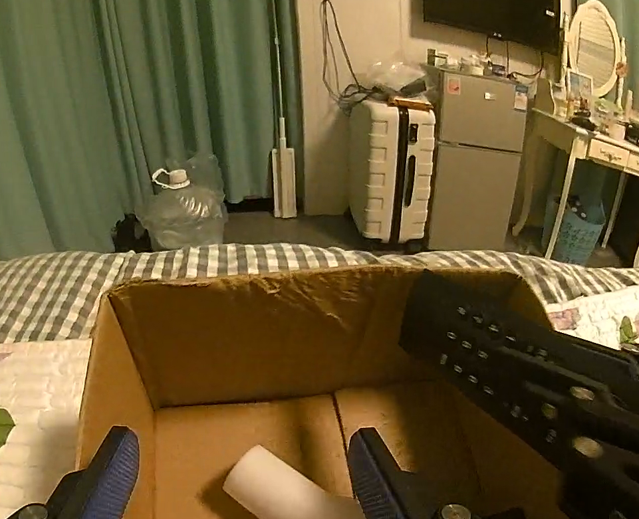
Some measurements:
how far is the surface at <447, 424> from the surface at <235, 68> in real life
Measure in centimeters.
Answer:
roughly 190.0cm
Checking: how far is the surface at <507, 474> from my camera right now in centimeters?
Answer:
roughly 20.0cm
How far off is the surface at <279, 185> from the surface at <207, 422> in centimeters?
Answer:
roughly 186.9cm
how far away is the surface at <24, 156> from the camera in this shot
Measure in centimeters.
Answer:
roughly 107.3cm
Which of the surface at <235, 68> and the surface at <447, 424> is at the greater distance from the camera?
Answer:
the surface at <235, 68>
Relative to the camera, is the surface at <279, 185> farther off than the surface at <207, 422>? Reply YES or NO.
Answer:
YES
Depth reading at the surface at <128, 478> in centimeters?
Answer:
roughly 9.2cm
What distance is there between the surface at <128, 478> and the surface at <507, 474> in centimeters?
Answer:
roughly 20.8cm
